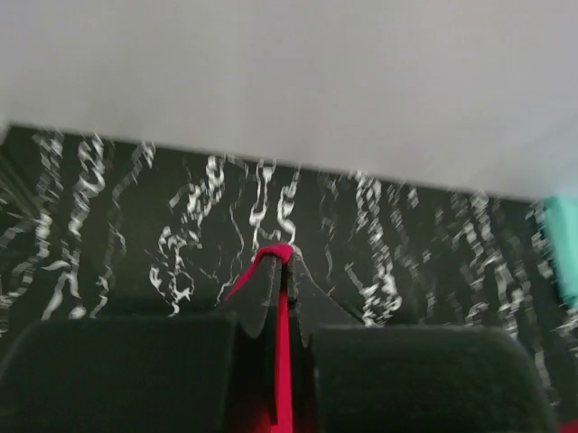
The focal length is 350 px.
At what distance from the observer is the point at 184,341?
0.04 meters

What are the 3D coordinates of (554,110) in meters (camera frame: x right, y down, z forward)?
(0.331, -0.137, 0.435)

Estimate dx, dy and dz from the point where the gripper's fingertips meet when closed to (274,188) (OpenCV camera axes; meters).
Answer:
(-0.022, -0.066, 0.365)

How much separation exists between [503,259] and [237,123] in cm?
46.9

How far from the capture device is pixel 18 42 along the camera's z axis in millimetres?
354

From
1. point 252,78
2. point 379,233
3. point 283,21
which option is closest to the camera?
point 283,21

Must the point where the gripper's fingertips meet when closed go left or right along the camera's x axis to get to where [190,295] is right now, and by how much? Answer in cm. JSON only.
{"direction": "left", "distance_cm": 11.7}

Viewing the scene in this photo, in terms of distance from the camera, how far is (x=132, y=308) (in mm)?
396

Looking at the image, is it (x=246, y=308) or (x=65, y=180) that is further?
(x=65, y=180)

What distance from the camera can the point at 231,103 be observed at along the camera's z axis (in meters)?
0.43

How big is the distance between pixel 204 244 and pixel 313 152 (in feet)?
0.67

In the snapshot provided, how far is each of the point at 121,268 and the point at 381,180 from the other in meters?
0.40

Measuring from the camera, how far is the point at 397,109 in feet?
1.43

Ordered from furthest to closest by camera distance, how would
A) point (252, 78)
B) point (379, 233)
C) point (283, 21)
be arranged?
point (379, 233), point (252, 78), point (283, 21)

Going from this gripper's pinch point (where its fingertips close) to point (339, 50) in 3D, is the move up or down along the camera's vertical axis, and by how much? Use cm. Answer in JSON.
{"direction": "up", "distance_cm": 19.3}

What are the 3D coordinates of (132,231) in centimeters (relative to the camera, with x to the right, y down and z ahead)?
(-19.6, 1.4, 43.4)

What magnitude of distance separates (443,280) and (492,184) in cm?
20.5

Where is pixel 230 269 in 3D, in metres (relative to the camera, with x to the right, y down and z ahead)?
(-0.075, 0.062, 0.445)

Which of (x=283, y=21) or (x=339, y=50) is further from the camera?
(x=339, y=50)

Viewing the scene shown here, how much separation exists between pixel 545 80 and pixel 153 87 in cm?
44.7

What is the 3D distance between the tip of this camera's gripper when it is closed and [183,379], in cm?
10.8

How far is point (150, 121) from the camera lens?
0.46 m

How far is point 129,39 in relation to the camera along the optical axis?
348mm

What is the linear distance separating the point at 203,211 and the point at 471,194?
17.99 inches

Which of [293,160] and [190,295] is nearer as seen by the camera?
[190,295]

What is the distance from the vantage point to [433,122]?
45.7 cm

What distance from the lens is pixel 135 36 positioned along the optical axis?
13.58 inches
